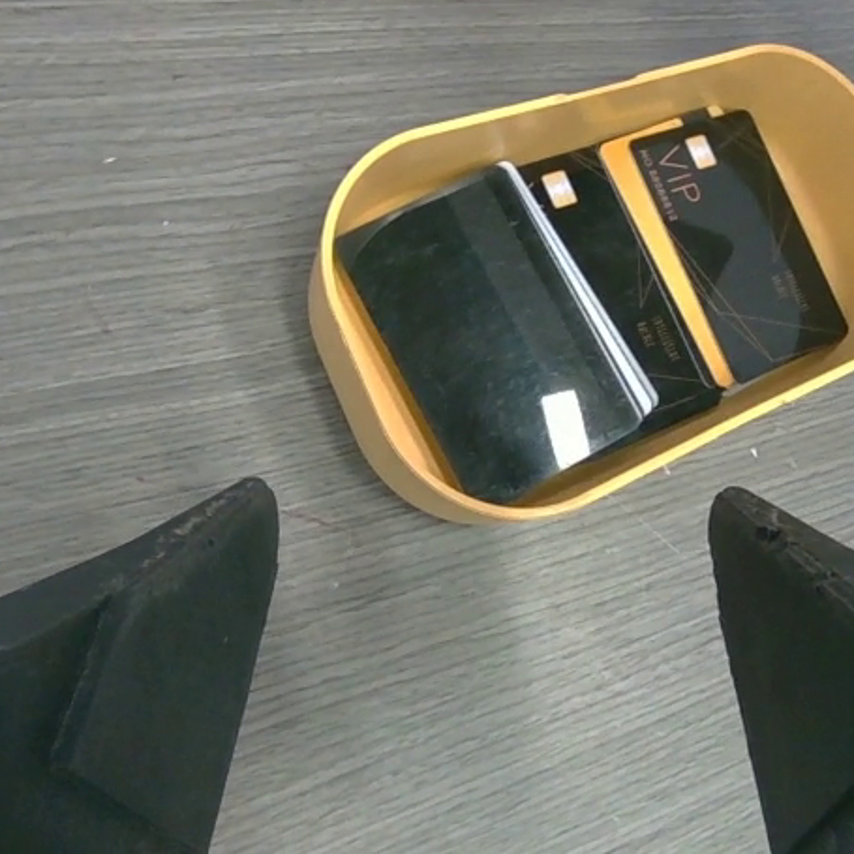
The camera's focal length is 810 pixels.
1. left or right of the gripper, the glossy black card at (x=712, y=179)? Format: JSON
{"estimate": "right"}
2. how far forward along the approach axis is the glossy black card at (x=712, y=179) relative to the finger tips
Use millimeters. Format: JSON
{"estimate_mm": 146}
